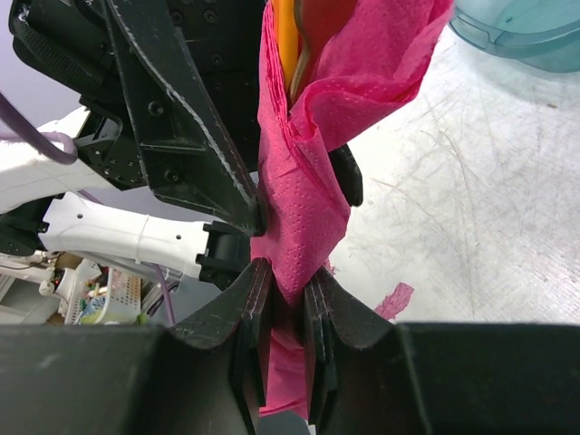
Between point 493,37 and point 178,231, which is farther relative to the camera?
point 178,231

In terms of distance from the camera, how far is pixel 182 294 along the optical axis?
0.78 m

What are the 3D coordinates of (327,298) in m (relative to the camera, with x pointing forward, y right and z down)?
(0.095, 0.011, 0.022)

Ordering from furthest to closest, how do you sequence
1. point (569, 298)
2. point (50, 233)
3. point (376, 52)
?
1. point (50, 233)
2. point (569, 298)
3. point (376, 52)

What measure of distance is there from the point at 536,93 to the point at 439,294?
0.25 meters

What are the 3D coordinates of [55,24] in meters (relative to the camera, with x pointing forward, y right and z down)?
(0.183, -0.121, -0.099)

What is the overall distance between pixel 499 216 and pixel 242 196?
34.7 cm

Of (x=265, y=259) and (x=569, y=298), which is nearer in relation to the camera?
(x=265, y=259)

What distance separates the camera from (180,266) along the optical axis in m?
0.46

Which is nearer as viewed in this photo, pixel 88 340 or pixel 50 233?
pixel 88 340

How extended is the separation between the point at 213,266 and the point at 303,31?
0.39 metres

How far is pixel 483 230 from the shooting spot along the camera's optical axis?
374mm

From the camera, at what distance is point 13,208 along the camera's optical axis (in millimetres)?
378

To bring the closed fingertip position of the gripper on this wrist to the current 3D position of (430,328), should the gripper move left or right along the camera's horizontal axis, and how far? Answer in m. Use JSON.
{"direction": "right", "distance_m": 0.016}

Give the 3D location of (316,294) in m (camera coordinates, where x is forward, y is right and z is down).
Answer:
(0.099, 0.008, 0.022)

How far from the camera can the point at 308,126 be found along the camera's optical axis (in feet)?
0.33

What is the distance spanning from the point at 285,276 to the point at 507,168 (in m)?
0.37

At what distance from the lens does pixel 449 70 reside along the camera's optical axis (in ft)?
1.67

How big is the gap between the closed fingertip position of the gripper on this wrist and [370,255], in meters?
0.34

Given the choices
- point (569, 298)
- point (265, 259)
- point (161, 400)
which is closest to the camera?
point (161, 400)

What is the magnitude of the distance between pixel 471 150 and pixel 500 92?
83 millimetres

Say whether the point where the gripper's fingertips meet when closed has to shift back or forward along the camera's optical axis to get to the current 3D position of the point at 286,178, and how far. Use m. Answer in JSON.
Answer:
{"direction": "back", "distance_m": 0.045}

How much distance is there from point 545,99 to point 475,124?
0.07 m

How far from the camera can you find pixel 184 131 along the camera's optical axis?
137mm

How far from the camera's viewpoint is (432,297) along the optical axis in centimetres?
38.2

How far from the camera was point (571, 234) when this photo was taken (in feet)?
1.03

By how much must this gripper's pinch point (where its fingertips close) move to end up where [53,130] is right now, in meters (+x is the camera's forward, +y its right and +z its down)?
(0.160, -0.203, -0.094)
